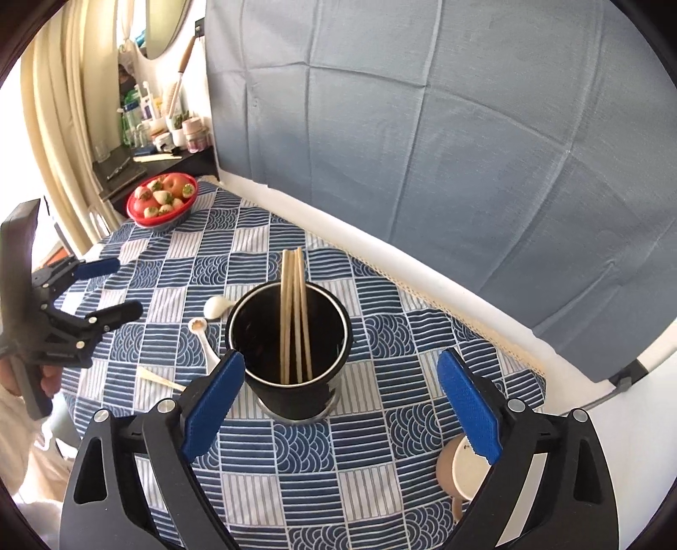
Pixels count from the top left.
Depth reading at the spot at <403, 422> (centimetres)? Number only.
30.7
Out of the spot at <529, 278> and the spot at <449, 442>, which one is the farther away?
spot at <529, 278>
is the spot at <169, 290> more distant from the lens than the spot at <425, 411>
Yes.
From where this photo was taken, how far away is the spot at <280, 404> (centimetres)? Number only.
22.2
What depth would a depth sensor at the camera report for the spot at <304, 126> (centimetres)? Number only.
42.9
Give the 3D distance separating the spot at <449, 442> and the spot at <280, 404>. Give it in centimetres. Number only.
22.4
